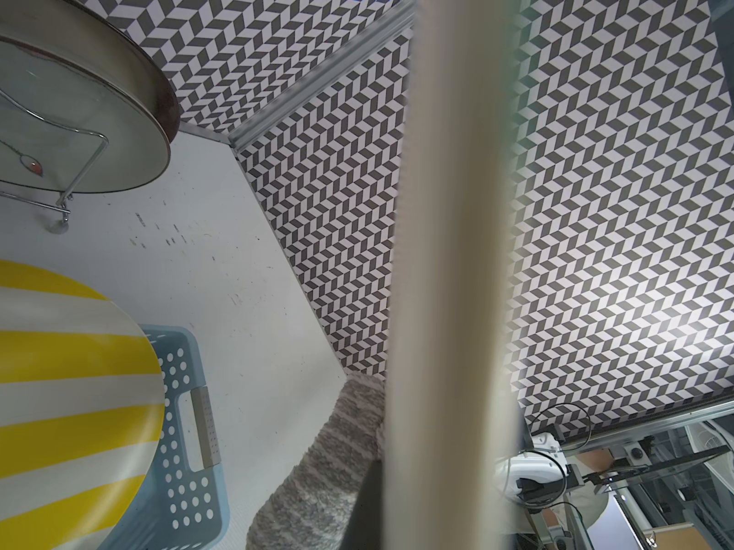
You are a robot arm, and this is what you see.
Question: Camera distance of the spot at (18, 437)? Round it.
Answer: 10 in.

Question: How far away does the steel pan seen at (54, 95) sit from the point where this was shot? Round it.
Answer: 10 in.

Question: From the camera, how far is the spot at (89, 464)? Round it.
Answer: 11 in.

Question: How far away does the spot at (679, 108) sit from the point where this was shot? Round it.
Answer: 22 in.

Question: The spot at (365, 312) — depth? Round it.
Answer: 31 in.

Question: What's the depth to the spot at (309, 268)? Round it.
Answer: 31 in.

